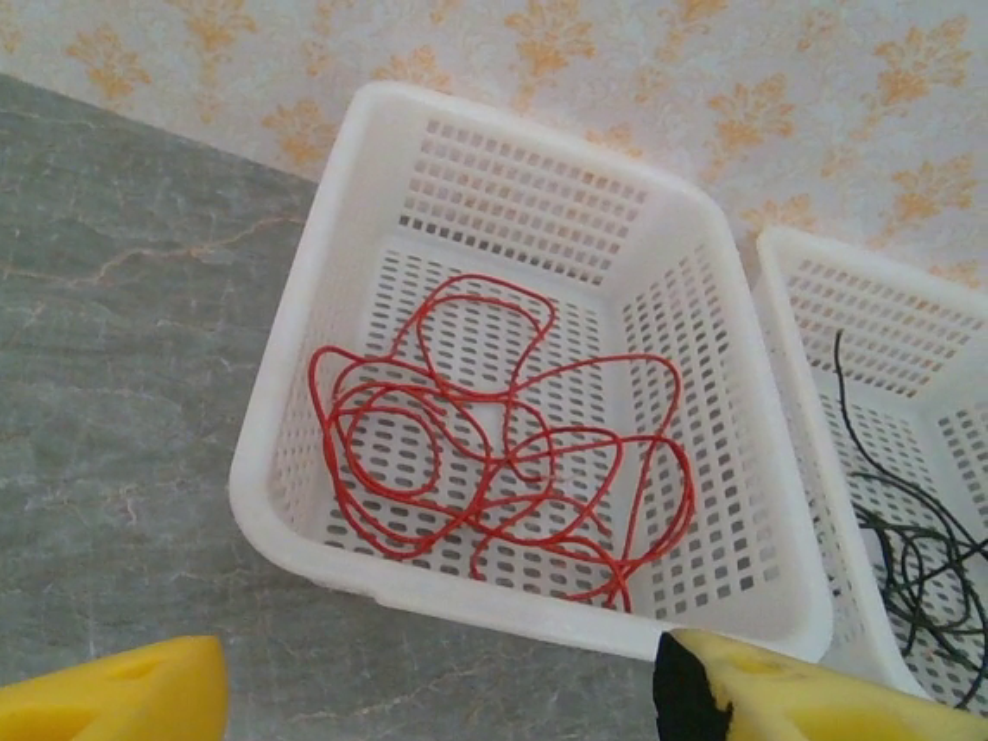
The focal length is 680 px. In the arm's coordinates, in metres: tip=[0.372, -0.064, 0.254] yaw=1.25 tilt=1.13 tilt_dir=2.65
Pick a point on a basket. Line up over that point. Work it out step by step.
Basket: pixel (441, 185)
Spot straight below the gripper: below the picture
Error right in the picture ≈ 0.068 m
Error up in the picture ≈ 0.391 m
Picture right, in the arm's axes = (cos(yaw), sin(yaw)) = (cos(1.25), sin(1.25)) = (0.315, 0.949)
Picture up, in the arm's axes = (-sin(yaw), cos(yaw)) = (-0.949, 0.315)
Move = error right * picture right + error up * picture up = 0.068 * (0.315, 0.949) + 0.391 * (-0.949, 0.315) = (-0.350, 0.188) m
Target = tip + move = (0.372, -0.064) + (-0.350, 0.188) = (0.022, 0.124) m
Length of the move = sqrt((-0.350)^2 + 0.188^2) = 0.397 m
Lined up before the move (within 0.02 m)? 0.397 >= 0.02, so no
